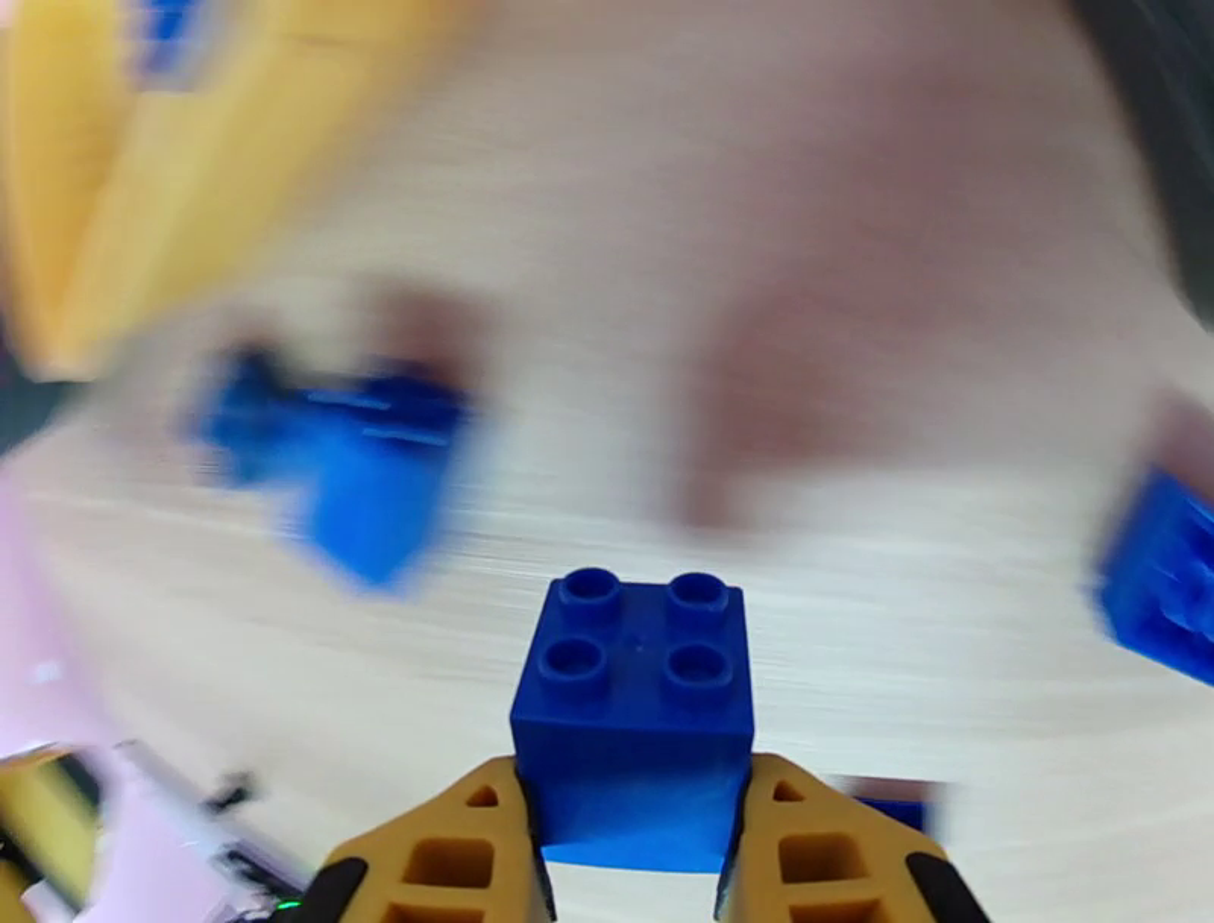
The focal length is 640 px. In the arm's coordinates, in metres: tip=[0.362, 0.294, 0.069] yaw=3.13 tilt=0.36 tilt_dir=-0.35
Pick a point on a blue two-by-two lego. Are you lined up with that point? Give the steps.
Blue two-by-two lego: pixel (635, 691)
Where the gripper would land: (641, 796)
Gap right in the image: about 0.000 m
Gap up in the image: about 0.024 m
Image right, in the arm's axes = (cos(yaw), sin(yaw)) = (cos(3.13), sin(3.13)) = (-1.000, 0.012)
Image up, in the arm's axes = (-sin(yaw), cos(yaw)) = (-0.012, -1.000)
Move = gap right * image right + gap up * image up = 0.000 * (-1.000, 0.012) + 0.024 * (-0.012, -1.000) = (0.000, -0.024) m
Target = tip + move = (0.362, 0.294) + (0.000, -0.024) = (0.362, 0.270) m
Length of the move = sqrt(0.000^2 + (-0.024)^2) = 0.024 m
Lined up (within 0.02 m)? 0.024 >= 0.02, so no
